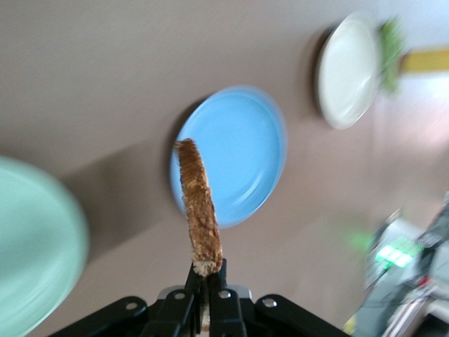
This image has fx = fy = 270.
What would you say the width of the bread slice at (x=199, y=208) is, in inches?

0.6in.

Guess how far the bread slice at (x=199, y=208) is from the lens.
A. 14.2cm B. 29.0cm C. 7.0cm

A. 14.2cm

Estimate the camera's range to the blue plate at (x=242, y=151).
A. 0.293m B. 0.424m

B. 0.424m

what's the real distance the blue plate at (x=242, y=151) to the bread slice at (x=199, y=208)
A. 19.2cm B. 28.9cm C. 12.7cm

B. 28.9cm

